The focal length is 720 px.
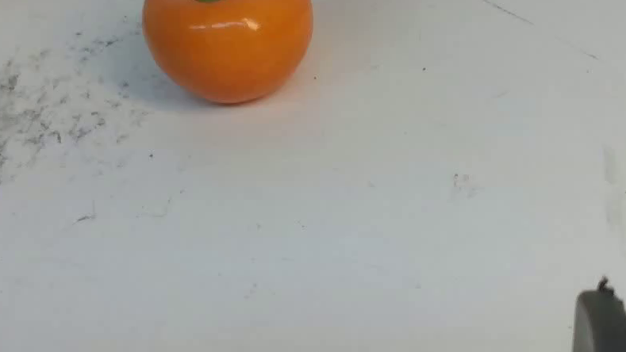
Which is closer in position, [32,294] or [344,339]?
[344,339]

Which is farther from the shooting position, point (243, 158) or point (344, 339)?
point (243, 158)

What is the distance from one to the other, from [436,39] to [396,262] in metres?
0.165

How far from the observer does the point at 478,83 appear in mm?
364

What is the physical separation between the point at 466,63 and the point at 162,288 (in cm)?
19.6

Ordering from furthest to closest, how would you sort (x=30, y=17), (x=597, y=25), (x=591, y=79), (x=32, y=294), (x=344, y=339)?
(x=30, y=17), (x=597, y=25), (x=591, y=79), (x=32, y=294), (x=344, y=339)

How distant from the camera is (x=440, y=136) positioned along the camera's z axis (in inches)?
13.27

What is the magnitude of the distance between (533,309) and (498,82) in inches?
5.66

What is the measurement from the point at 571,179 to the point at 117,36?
27.4 centimetres

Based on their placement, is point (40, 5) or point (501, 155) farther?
point (40, 5)

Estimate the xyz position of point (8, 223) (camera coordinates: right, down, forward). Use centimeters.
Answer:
(-12.9, 2.0, 32.8)

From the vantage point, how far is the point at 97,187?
33.9cm

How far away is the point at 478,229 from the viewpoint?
291 mm

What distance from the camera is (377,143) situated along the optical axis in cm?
33.9

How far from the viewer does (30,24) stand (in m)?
0.457

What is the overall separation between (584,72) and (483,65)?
52mm

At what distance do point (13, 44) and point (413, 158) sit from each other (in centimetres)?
25.5

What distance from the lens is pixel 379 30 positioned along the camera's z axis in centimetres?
41.3

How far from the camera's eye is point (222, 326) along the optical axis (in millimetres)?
273

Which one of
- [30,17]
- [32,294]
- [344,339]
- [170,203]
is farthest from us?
[30,17]

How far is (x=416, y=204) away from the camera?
306 mm

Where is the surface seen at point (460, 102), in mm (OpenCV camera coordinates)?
(74, -37, 354)

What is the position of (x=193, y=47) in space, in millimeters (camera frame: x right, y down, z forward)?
(-54, -59, 340)
